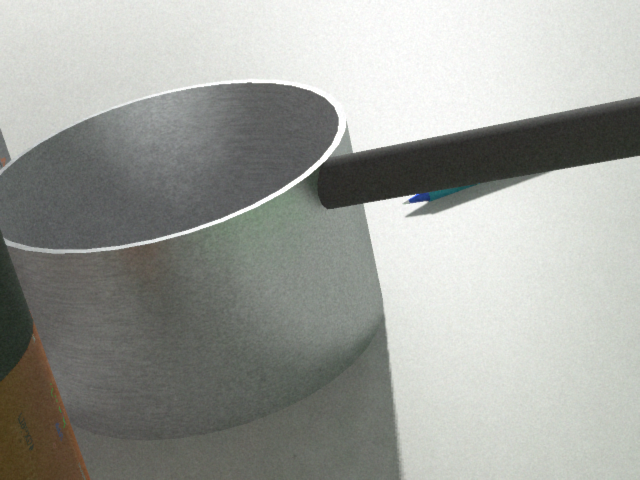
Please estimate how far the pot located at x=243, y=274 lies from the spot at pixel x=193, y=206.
6.5 inches.
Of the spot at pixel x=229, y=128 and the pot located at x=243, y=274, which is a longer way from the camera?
The spot at pixel x=229, y=128.
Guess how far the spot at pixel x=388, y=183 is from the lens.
24.3 inches.
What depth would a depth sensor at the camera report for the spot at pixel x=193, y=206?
30.7 inches.
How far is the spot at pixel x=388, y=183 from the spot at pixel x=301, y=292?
2.4 inches.
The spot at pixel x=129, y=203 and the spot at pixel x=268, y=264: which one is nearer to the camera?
The spot at pixel x=268, y=264.
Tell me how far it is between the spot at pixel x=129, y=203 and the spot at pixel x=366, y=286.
6.0 inches.
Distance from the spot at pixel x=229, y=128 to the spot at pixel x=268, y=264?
6.0 inches.
